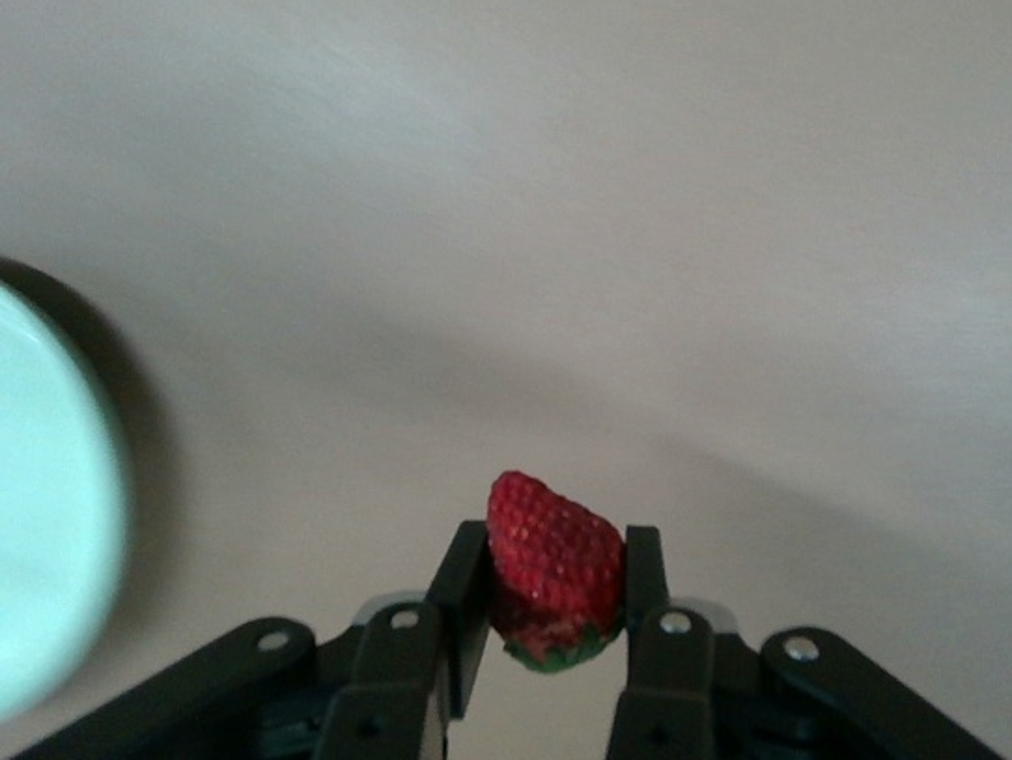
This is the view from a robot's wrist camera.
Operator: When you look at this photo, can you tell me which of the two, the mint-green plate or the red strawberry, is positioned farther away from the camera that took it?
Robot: The mint-green plate.
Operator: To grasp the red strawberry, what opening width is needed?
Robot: 25 mm.
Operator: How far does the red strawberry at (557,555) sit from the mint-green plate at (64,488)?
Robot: 258 mm.
